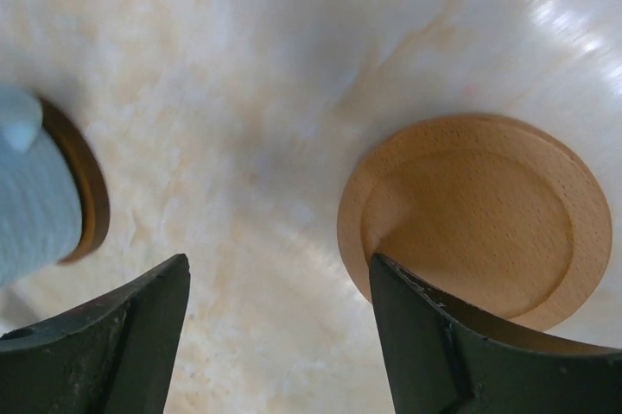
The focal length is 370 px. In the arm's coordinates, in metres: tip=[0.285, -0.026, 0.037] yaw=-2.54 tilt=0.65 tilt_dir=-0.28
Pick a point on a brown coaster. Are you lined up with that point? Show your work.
Brown coaster: pixel (473, 200)
Where the gripper would land if it went straight down: (303, 237)
Error right in the image ≈ 0.065 m
Error up in the image ≈ 0.031 m
Image right, in the arm's axes = (cos(yaw), sin(yaw)) = (cos(-2.54), sin(-2.54)) = (-0.824, -0.566)
Image up, in the arm's axes = (-sin(yaw), cos(yaw)) = (0.566, -0.824)
Move = error right · image right + error up · image up = 0.065 · (-0.824, -0.566) + 0.031 · (0.566, -0.824) = (-0.036, -0.062) m
New position = tip + move = (0.285, -0.026) + (-0.036, -0.062) = (0.249, -0.088) m
Length of the move = √((-0.036)² + (-0.062)²) = 0.072 m
Lined up (within 0.02 m)? 0.072 ≥ 0.02, so no
